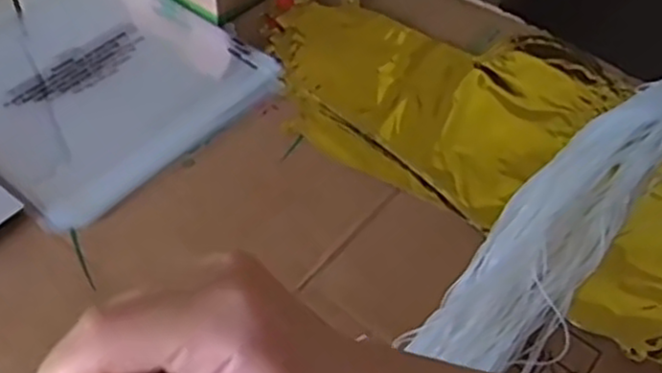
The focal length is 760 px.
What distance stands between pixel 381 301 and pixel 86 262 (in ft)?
0.625

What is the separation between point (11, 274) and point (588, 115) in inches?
17.25

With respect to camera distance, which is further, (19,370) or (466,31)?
(466,31)

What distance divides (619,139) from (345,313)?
0.251m

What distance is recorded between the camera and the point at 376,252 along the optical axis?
49.5 cm

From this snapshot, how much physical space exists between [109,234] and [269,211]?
106 millimetres

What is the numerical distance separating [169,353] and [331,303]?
0.277 m

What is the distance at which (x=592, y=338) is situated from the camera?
472mm

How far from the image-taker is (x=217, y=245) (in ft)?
1.601

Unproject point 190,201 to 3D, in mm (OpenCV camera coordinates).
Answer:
(-96, 10, 513)

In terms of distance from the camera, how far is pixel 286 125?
57.3 cm

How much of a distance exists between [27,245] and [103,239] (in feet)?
0.158

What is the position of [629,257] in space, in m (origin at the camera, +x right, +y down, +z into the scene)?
(0.207, 0.049, 0.525)

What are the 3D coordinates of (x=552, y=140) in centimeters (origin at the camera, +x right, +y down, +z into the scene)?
(16.7, -3.5, 57.2)

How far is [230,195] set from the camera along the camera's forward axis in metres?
0.517

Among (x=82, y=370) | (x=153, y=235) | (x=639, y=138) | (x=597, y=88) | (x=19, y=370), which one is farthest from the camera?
(x=597, y=88)

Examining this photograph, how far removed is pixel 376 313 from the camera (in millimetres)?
472

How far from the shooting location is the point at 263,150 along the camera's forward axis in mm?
553

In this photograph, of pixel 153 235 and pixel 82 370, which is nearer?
pixel 82 370

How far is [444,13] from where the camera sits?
0.702 meters

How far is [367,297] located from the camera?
47.7cm

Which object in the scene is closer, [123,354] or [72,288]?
[123,354]

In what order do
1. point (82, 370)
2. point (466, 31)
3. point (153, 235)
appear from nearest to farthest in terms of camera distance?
point (82, 370) < point (153, 235) < point (466, 31)
